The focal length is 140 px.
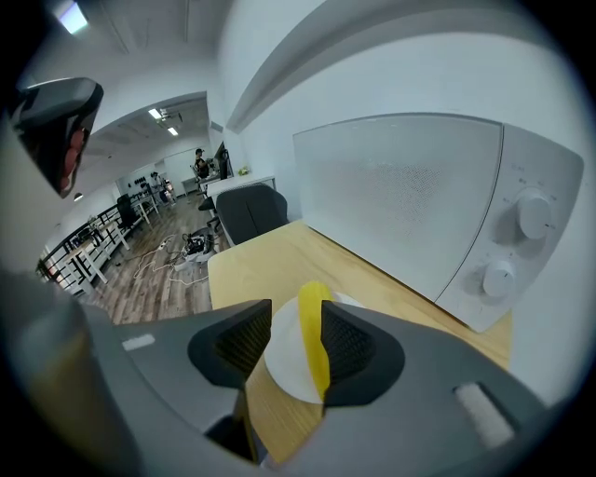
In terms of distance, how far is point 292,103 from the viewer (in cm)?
65.3

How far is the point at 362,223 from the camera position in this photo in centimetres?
23.7

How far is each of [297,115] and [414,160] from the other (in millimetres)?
823

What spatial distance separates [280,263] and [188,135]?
6.425 metres

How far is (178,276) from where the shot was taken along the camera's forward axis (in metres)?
1.309

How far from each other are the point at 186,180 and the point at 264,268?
6470mm

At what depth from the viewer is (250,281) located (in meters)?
0.274

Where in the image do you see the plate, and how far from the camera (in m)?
(282, 362), 0.135 m

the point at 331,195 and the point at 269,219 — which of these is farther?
the point at 269,219

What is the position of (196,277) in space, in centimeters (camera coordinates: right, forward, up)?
(-109.0, 129.4, -46.4)

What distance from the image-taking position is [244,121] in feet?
4.479

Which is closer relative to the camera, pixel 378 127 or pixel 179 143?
pixel 378 127

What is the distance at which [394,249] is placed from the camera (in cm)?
19.8

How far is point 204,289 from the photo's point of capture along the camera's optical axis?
1162 mm

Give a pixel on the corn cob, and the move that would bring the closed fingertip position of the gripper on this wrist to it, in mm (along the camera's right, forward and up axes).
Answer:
(317, 345), offset (28, 24, -70)

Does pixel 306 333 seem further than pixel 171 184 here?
No

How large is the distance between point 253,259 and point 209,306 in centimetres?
109.0

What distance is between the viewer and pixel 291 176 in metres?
1.012

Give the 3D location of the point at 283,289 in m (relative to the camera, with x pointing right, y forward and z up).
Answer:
(-0.027, 0.251, -0.103)
